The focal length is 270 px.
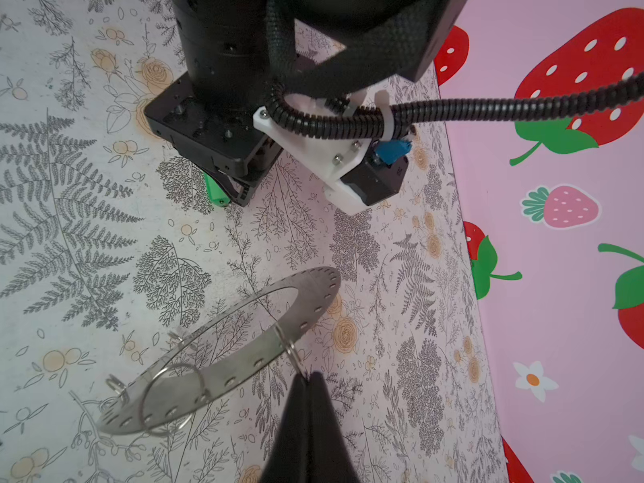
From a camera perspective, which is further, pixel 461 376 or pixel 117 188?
pixel 461 376

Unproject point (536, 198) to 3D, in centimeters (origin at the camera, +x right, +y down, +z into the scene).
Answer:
(37.3, -7.2, 49.1)

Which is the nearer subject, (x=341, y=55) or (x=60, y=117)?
(x=341, y=55)

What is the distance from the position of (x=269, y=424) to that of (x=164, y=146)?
0.863ft

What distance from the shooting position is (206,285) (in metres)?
0.243

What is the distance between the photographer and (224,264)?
0.256 m

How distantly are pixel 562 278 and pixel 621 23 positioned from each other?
359 millimetres

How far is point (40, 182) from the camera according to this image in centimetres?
18.4

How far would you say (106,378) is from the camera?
0.193m

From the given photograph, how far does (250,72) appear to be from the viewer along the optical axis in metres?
0.134

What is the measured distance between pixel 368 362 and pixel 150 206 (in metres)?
0.294

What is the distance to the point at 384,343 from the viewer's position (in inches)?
14.57

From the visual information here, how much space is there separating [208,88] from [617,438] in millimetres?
678

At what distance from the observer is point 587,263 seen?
447 mm

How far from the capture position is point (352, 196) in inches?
7.05

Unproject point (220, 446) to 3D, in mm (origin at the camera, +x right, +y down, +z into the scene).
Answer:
(-88, 166, 233)
